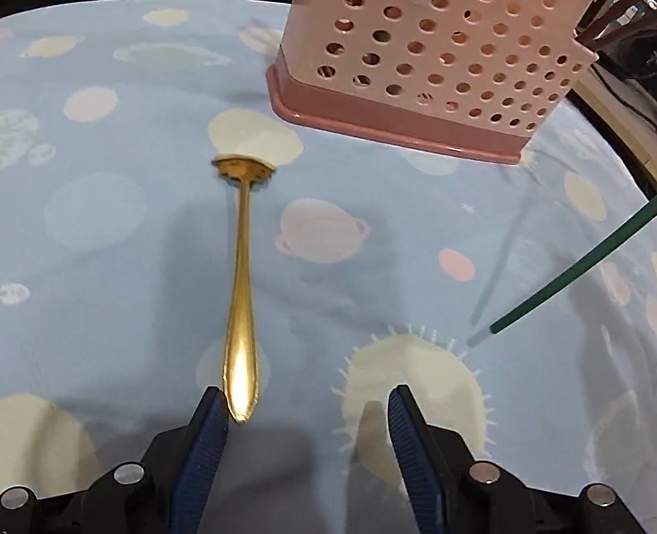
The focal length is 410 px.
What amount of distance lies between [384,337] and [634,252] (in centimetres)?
26.7

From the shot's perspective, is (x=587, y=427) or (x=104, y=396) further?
(x=587, y=427)

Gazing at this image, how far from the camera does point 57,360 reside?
0.108 metres

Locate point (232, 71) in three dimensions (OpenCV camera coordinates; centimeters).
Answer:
(-5.6, -11.8, 22.1)

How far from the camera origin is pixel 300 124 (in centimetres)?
21.1

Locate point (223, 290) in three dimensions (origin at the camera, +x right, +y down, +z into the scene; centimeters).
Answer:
(-3.7, 0.8, 14.2)

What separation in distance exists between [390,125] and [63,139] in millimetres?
172

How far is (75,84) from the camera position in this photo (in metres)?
0.179

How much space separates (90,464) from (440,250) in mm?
168

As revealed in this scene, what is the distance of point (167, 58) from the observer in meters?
0.212

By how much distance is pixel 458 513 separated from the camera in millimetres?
68

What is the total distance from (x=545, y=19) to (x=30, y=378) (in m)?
0.276

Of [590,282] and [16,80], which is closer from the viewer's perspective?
[16,80]

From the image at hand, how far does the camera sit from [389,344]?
0.152m

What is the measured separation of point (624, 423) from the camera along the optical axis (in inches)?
6.70

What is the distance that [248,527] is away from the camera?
0.101 meters

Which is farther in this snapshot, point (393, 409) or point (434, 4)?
point (434, 4)
